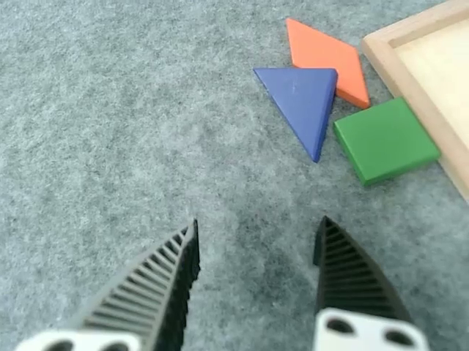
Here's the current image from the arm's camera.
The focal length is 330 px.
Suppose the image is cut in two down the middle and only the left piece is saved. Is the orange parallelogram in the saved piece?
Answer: no
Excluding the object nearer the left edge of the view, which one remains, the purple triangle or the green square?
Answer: the green square
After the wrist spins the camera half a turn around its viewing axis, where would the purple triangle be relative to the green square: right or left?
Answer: right
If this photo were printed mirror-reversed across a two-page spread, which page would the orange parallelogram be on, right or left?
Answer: left
